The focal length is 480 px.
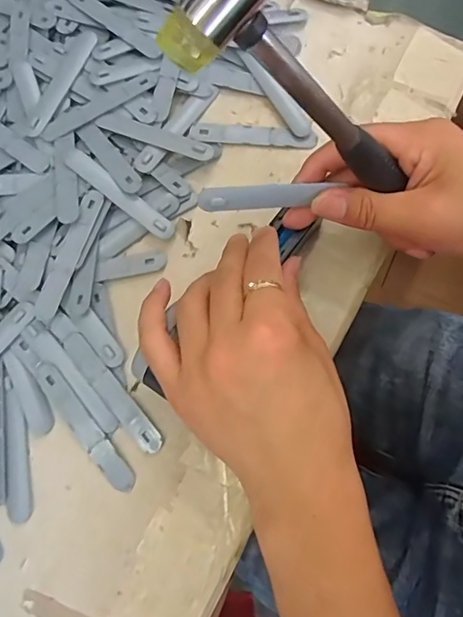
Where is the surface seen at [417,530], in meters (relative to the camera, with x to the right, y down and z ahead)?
(0.164, 0.193, 0.444)

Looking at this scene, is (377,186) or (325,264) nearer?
(377,186)

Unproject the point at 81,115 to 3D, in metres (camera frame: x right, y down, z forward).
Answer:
(-0.113, -0.145, 0.352)

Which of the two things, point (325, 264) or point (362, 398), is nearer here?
point (325, 264)

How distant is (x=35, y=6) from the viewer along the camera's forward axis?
365 millimetres

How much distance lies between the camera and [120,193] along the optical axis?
338mm

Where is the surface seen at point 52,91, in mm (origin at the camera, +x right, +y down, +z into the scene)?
(-136, -165, 357)

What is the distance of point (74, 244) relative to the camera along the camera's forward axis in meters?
0.336

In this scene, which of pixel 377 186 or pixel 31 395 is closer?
pixel 377 186

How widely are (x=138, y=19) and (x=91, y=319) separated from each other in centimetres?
23.4

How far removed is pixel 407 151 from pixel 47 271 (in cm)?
24.6

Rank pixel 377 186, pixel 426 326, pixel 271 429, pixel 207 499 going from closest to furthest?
pixel 271 429, pixel 377 186, pixel 207 499, pixel 426 326

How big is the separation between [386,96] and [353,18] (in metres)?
0.074

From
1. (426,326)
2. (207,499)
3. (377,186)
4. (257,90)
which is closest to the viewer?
(377,186)

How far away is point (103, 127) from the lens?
0.352 meters

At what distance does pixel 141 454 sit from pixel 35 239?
0.163m

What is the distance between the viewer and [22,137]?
13.89 inches

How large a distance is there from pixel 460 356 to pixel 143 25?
1.367 ft

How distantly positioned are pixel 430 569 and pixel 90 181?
406mm

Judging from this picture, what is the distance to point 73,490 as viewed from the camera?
0.326m

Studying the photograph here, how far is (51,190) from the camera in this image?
1.122 ft

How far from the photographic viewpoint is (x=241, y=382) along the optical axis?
230 mm

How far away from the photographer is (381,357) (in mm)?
512
